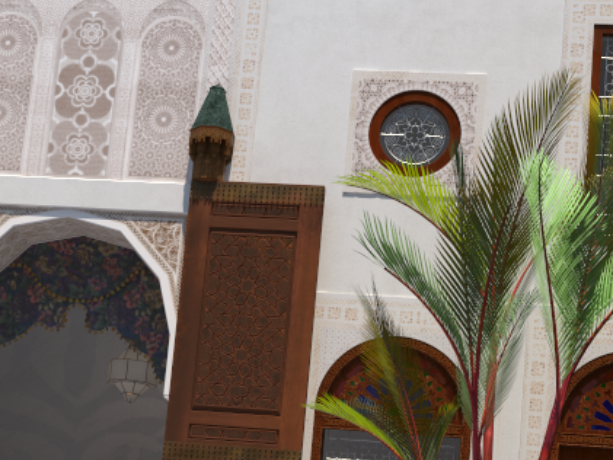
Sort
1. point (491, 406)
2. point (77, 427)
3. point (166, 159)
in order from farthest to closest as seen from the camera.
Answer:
point (77, 427) → point (166, 159) → point (491, 406)

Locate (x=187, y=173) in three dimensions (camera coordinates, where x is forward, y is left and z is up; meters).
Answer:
(5.62, 0.52, 0.24)

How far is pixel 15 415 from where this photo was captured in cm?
773

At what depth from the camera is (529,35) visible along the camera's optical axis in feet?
18.6

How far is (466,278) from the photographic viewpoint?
4.22m

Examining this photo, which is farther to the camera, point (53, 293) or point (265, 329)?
point (53, 293)

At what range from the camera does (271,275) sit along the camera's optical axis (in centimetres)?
538

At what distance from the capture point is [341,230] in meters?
5.48

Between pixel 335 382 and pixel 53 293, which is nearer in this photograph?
pixel 335 382

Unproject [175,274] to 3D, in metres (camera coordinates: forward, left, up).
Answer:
(5.48, 0.56, -0.19)

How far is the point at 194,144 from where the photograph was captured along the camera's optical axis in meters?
5.57

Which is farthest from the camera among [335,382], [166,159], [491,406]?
[166,159]

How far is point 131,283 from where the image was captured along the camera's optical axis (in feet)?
19.0

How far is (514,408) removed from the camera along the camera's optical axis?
517 centimetres

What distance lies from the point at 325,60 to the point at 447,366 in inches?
57.4

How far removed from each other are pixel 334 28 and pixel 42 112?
1.33 m

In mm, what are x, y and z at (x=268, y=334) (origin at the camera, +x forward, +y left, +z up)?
(5296, 158, -431)

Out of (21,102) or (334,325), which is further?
(21,102)

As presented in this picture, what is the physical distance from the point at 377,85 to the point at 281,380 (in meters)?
1.36

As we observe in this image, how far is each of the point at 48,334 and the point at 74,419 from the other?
1.89ft

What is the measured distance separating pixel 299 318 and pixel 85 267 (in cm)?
112

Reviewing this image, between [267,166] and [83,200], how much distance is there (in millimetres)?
811

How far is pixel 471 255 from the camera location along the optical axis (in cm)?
432
